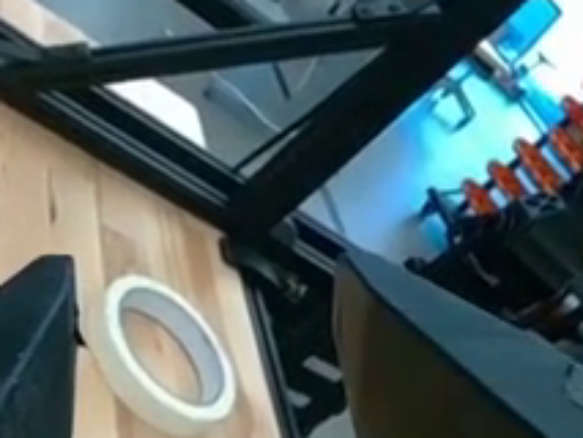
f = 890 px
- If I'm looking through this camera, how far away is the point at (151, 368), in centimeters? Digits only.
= 52.5
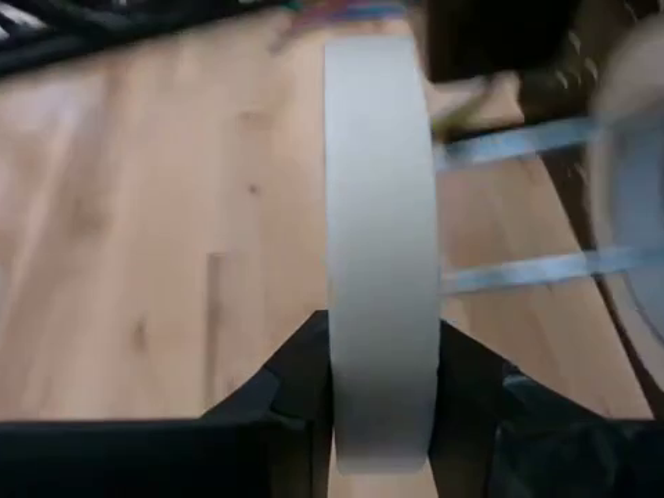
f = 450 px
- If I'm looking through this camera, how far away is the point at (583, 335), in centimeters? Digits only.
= 27.2
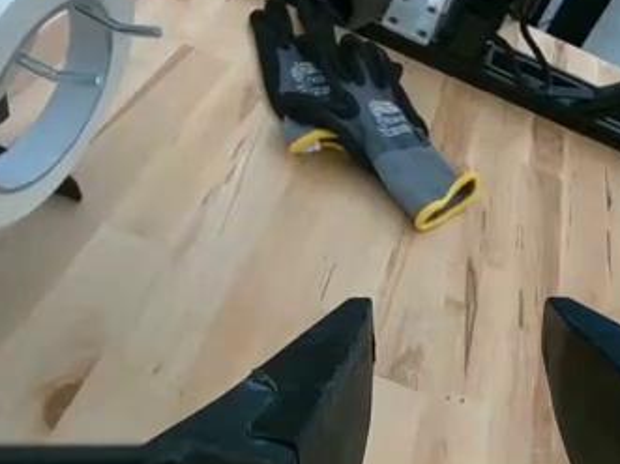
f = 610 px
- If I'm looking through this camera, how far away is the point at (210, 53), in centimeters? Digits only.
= 52.6
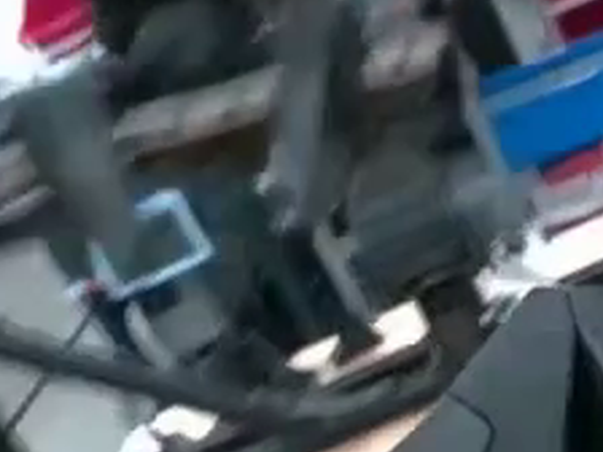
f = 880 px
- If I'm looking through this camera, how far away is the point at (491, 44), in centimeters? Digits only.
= 357.2
